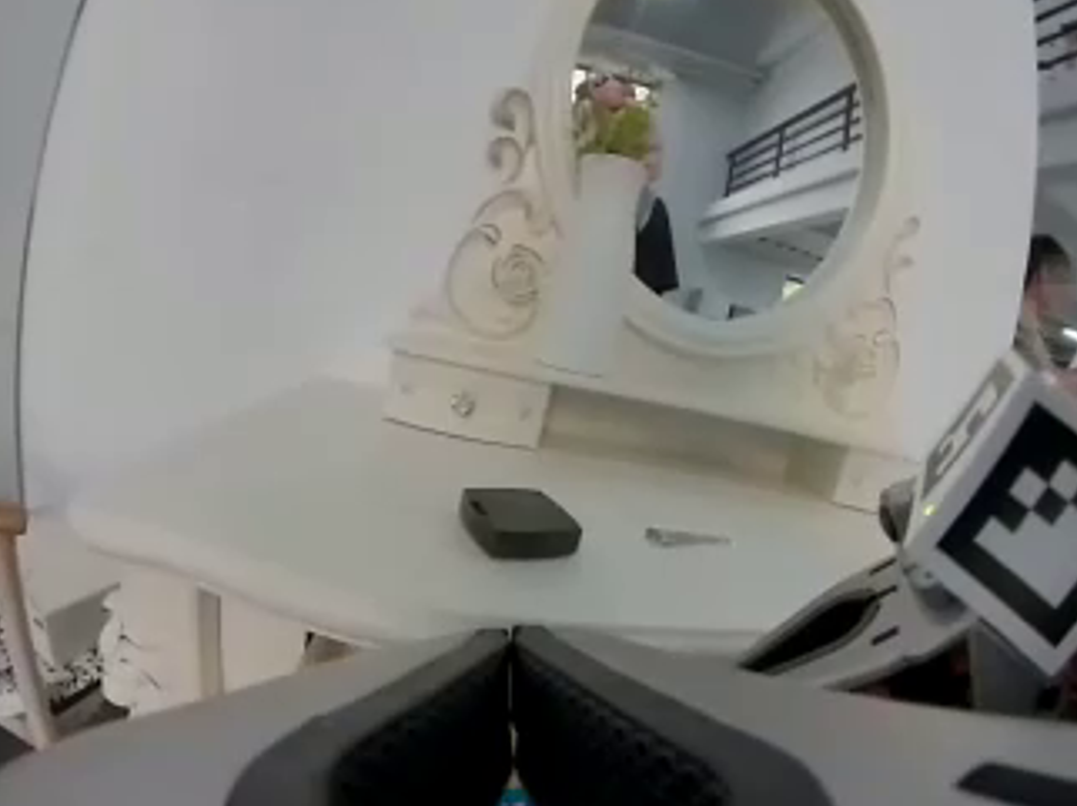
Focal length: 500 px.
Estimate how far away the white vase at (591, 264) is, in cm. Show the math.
Real size ≈ 23.6 cm
Endpoints: (571, 368), (614, 155)
Size in pixels = sqrt((614 - 571)^2 + (368 - 155)^2) = 217 px
Distance from the camera = focal length * real size / size in pixels = 500 * 23.6 / 217 = 54.4 cm
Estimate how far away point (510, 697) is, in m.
0.10
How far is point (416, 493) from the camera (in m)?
0.37
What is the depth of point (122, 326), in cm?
64.6
